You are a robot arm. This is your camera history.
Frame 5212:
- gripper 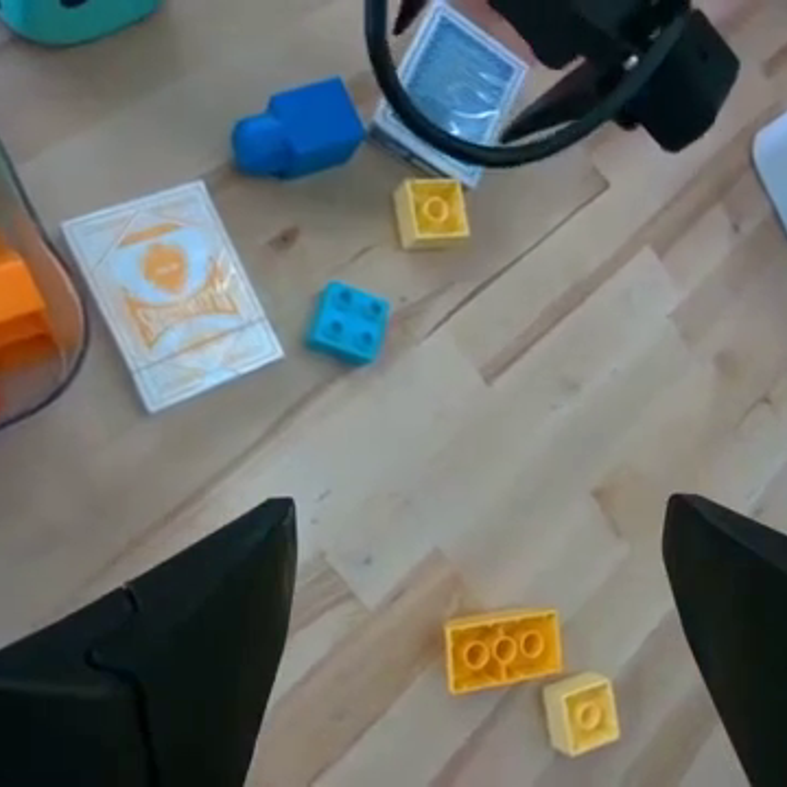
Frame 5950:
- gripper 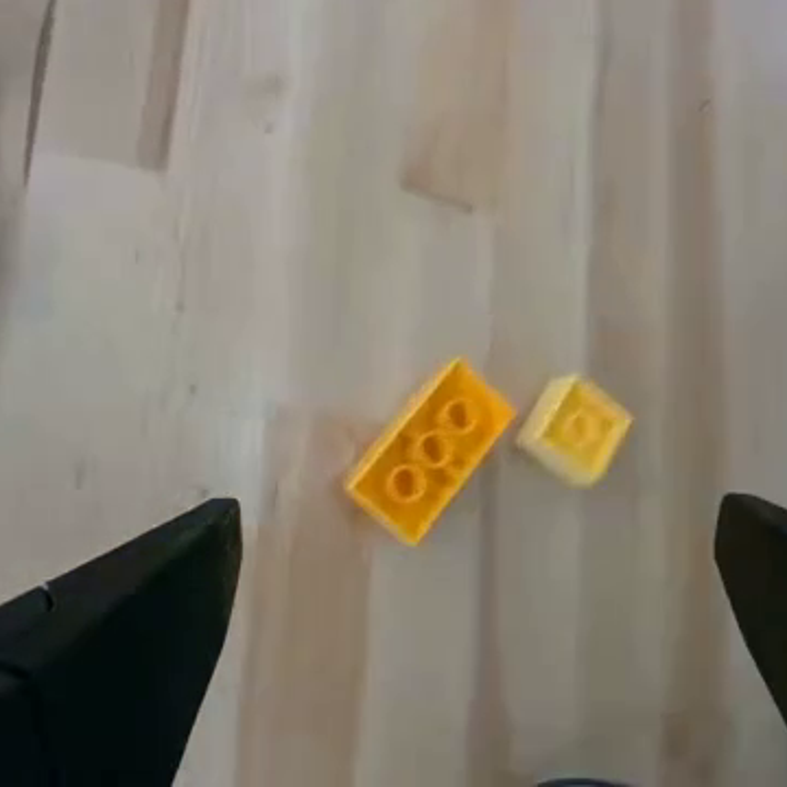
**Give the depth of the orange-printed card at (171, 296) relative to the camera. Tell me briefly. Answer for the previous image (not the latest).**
31.5 cm.

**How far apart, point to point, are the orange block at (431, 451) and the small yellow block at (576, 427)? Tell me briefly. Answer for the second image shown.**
Straight line: 6.2 cm.

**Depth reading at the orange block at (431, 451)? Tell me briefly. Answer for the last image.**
It's roughly 25.9 cm from the lens.

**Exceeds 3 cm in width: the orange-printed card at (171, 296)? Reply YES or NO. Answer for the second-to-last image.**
YES

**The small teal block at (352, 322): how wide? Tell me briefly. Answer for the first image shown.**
Just about 3.6 cm.

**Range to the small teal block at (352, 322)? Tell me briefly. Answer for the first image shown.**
The camera is 34.7 cm from the small teal block at (352, 322).

